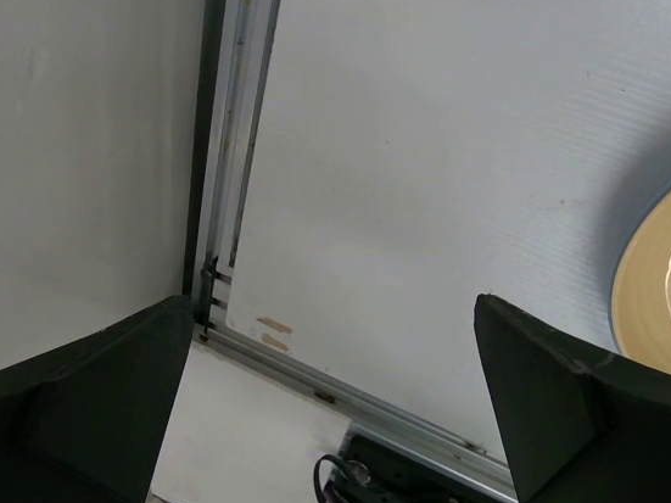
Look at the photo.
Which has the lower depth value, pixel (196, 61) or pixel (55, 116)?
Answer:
pixel (55, 116)
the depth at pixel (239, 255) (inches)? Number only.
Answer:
15.0
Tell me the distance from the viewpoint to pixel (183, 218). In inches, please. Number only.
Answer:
17.2
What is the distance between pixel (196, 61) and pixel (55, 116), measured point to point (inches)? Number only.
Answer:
4.8
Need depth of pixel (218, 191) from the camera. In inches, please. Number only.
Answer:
15.8
